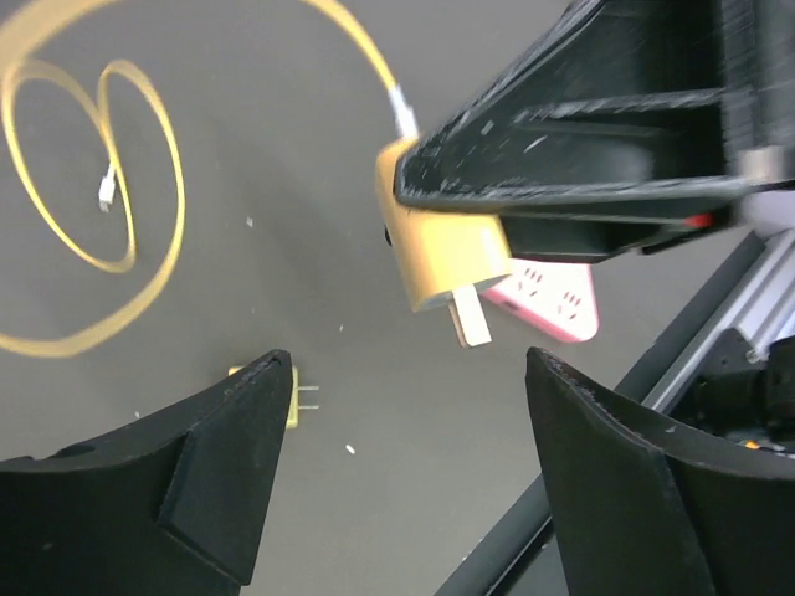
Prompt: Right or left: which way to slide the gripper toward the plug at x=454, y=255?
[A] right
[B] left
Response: [A]

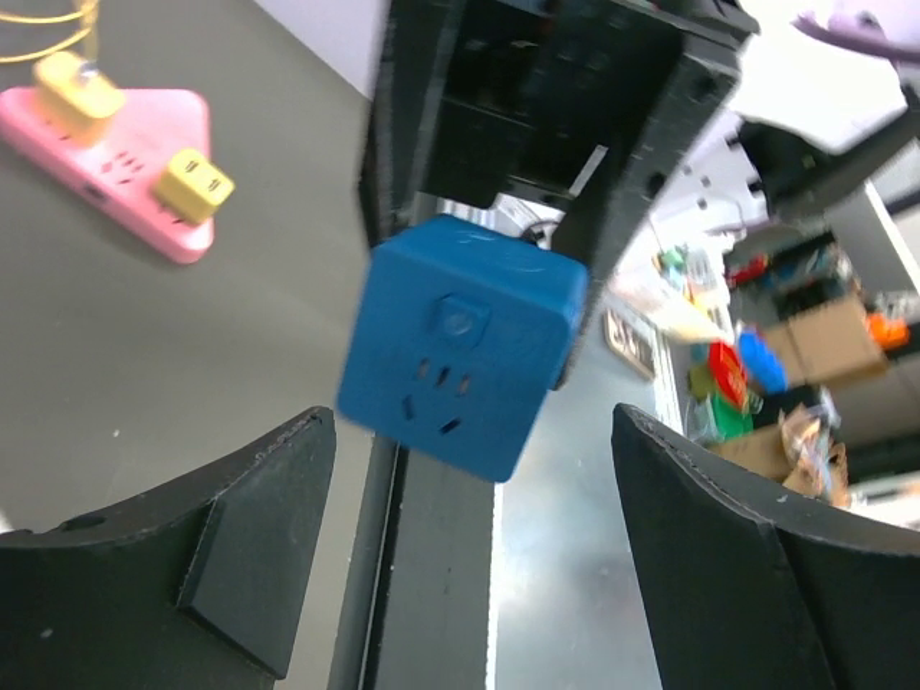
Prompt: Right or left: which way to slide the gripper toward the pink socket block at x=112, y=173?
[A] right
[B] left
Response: [B]

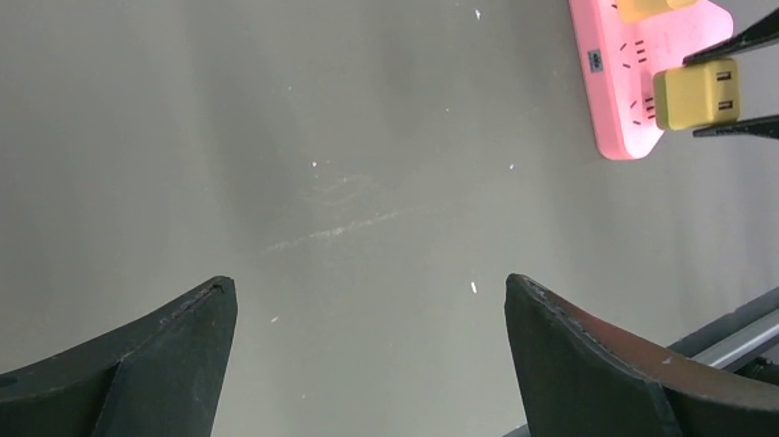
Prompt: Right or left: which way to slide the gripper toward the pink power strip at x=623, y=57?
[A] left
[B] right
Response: [B]

